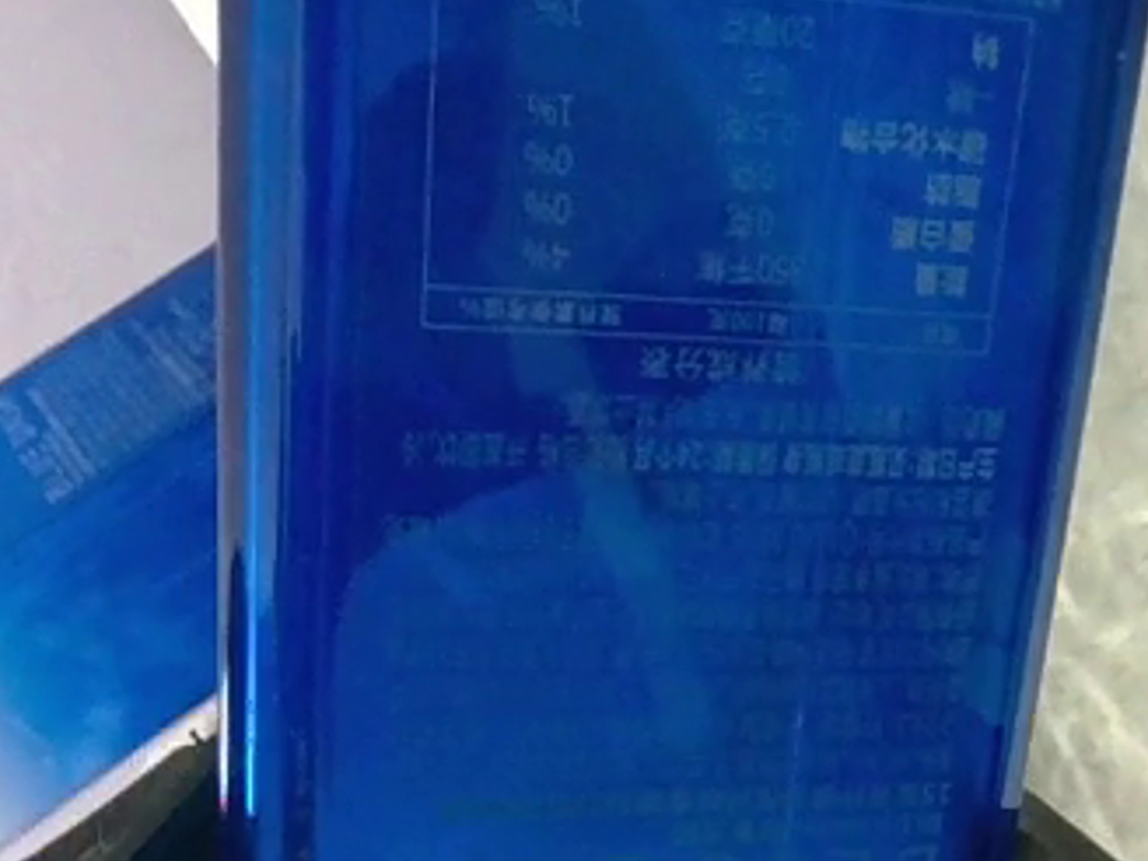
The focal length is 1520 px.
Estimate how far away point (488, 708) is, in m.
0.105
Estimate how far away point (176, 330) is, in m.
0.306
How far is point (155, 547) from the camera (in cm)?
30.1
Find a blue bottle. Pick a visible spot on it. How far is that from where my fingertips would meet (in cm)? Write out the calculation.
Where the fingertips would meet: at (605, 786), depth: about 14.9 cm
Blue bottle: at (684, 22), depth: about 9.5 cm
Ahead = object depth - fingertip depth = 9.5 - 14.9 = -5.4 cm
Right of the fingertips: about 0.7 cm
Down from the fingertips: about -5.4 cm
Total distance = sqrt(ahead^2 + right^2 + down^2) = sqrt((-5.4)^2 + 0.7^2 + (-5.4)^2) = 7.7 cm
